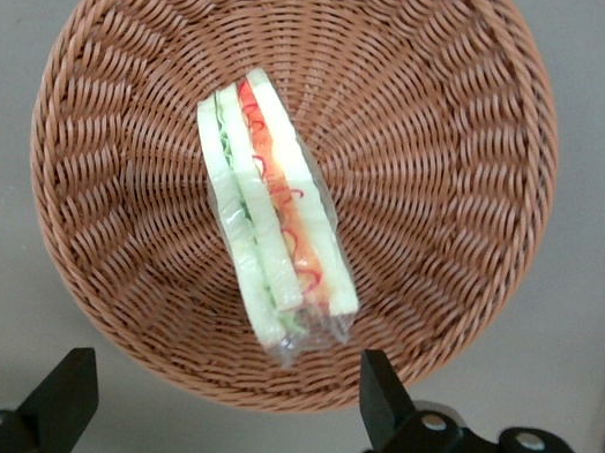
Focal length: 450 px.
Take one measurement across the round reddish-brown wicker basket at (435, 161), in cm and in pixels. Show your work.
Real size ≈ 28.9 cm
Edges: (31, 171), (555, 171)
Apparent size = 555 - 31 = 524 px
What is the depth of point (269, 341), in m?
0.189
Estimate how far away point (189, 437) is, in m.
0.354
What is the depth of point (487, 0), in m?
0.219
